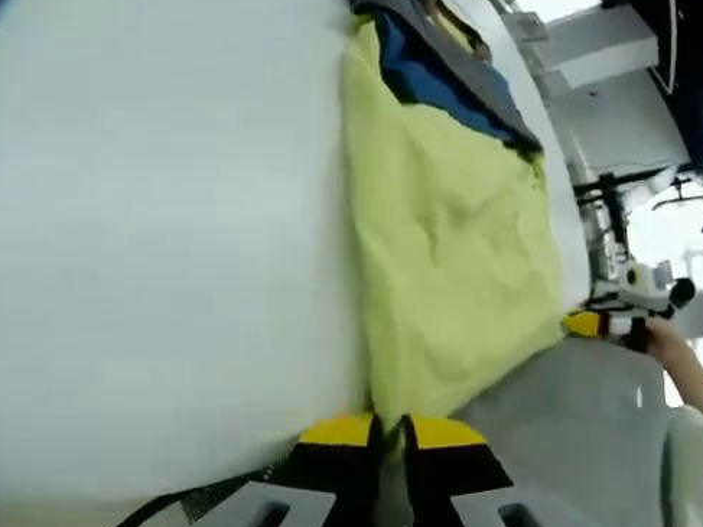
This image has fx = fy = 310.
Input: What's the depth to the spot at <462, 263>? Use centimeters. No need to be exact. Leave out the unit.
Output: 17
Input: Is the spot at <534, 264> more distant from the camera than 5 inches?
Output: Yes
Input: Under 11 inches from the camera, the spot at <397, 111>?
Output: Yes
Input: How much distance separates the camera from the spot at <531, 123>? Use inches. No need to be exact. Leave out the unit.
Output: 19
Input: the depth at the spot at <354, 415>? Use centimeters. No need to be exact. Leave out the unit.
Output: 11
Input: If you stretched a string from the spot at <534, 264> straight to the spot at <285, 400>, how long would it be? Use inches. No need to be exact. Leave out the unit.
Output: 10
